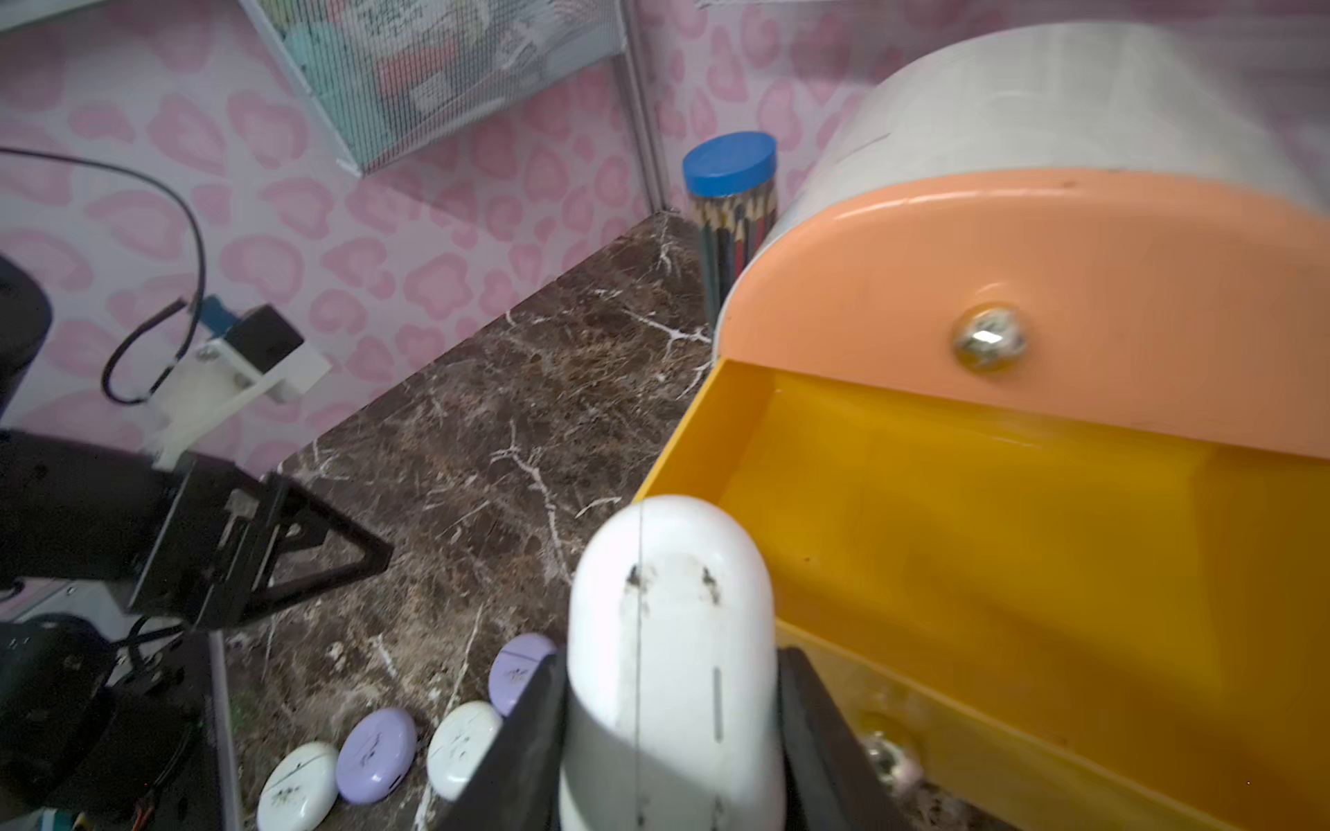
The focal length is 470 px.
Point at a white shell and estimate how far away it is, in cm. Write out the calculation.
Pixel: (298, 798)
Edge pixels: (264, 785), (336, 787)
Size in the image = sqrt((336 - 264)^2 + (787 - 785)^2) = 72 px
Physical size: about 4.9 cm
Distance = focal length * physical size / size in the image = 470 * 4.9 / 72 = 32.0 cm
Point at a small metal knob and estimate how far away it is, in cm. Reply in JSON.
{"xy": [986, 333], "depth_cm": 15.3}
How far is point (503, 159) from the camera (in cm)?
63.0
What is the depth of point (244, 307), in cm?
52.0
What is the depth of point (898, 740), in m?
0.147
